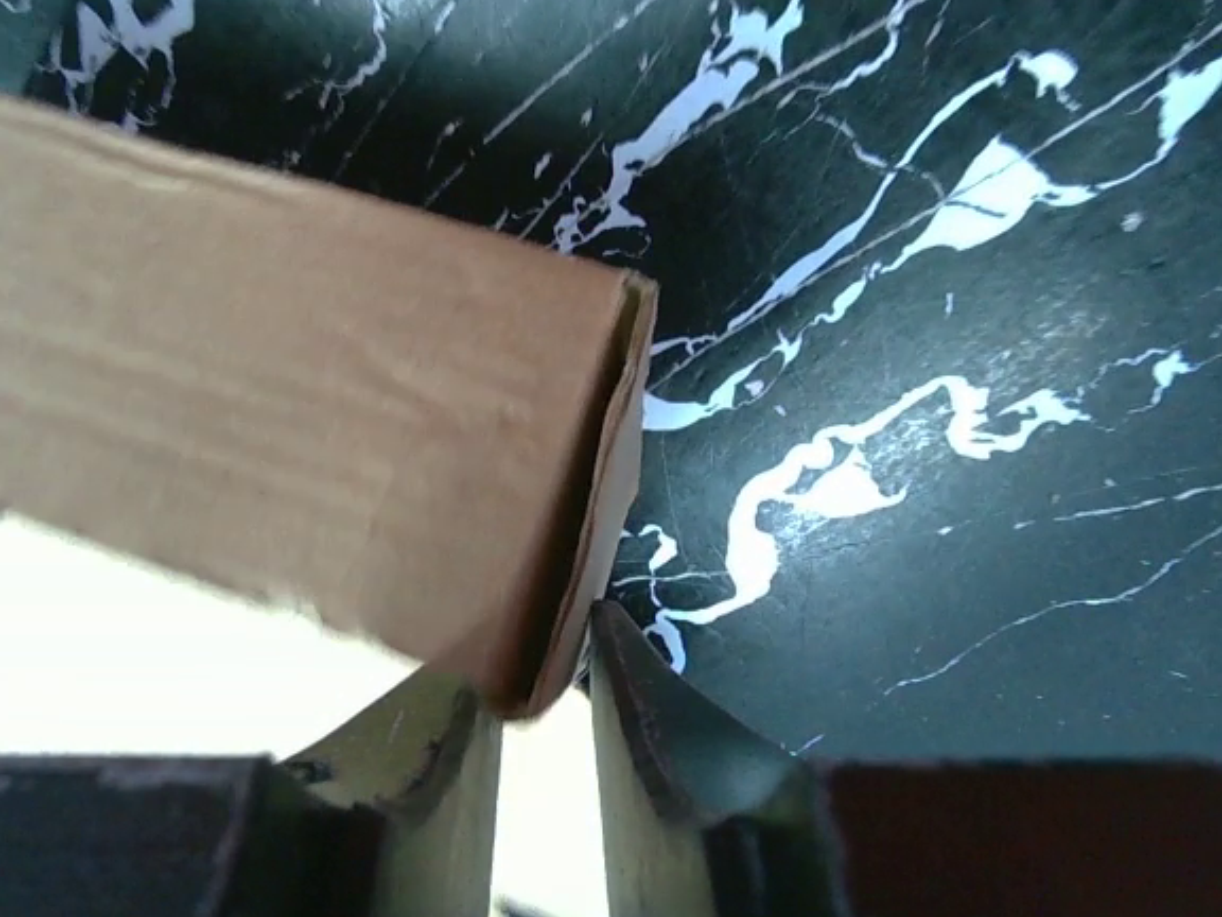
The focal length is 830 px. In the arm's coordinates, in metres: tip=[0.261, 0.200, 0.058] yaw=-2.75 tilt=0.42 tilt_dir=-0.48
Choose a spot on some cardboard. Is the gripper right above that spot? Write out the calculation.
Cardboard: at (332, 412)
Going straight down, the gripper lands at: (613, 482)
Gap right in the image ≈ -0.013 m
Gap up in the image ≈ 0.055 m
Image right, in the arm's axes = (cos(yaw), sin(yaw)) = (cos(-2.75), sin(-2.75)) = (-0.924, -0.382)
Image up, in the arm's axes = (-sin(yaw), cos(yaw)) = (0.382, -0.924)
Move = gap right × image right + gap up × image up = -0.013 × (-0.924, -0.382) + 0.055 × (0.382, -0.924) = (0.033, -0.046) m
Target = tip + move = (0.261, 0.200) + (0.033, -0.046) = (0.294, 0.154) m
Length of the move = √(0.033² + (-0.046)²) = 0.057 m
Lined up (within 0.02 m)? 0.057 ≥ 0.02, so no
